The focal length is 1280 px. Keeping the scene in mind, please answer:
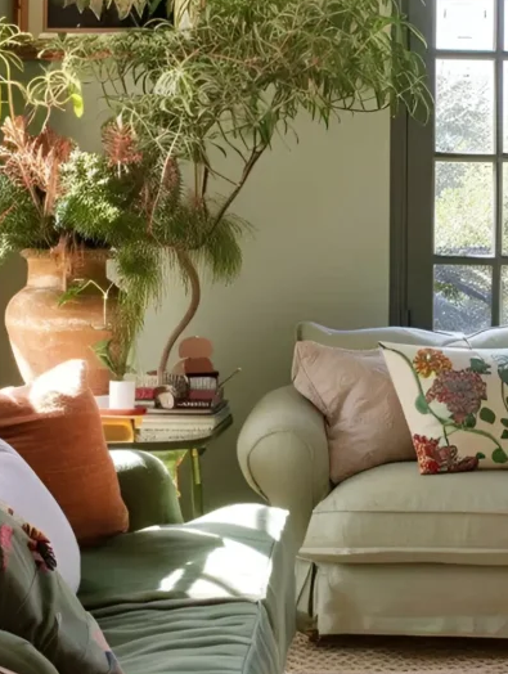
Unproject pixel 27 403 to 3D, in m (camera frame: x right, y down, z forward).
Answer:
(-0.46, 0.13, 2.62)

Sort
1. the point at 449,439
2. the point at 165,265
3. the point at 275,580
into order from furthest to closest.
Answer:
the point at 165,265 → the point at 449,439 → the point at 275,580

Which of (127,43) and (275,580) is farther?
(127,43)

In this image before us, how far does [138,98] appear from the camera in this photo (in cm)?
396

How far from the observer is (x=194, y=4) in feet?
13.5

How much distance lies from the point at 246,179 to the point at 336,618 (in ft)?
4.85

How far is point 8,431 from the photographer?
256 centimetres

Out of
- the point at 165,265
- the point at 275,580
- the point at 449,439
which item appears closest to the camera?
the point at 275,580

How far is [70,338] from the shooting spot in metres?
3.59

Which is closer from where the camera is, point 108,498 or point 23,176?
point 108,498

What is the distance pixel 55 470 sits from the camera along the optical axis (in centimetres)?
258

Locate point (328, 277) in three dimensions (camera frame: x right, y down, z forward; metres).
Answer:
(0.26, -0.21, 4.39)

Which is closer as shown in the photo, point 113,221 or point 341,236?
point 113,221

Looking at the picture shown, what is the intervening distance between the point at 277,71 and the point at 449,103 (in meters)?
0.86

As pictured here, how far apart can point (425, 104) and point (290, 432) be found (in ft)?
4.73

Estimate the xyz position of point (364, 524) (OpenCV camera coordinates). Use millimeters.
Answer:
(289, 487, 3358)

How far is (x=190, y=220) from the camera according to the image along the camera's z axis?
381 cm

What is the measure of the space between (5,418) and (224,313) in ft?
6.22

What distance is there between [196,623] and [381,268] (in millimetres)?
2385

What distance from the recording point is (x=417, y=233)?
4387 mm

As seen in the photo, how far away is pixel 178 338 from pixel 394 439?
0.90 metres

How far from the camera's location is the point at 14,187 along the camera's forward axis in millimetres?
3592

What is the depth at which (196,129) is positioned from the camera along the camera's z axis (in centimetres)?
382
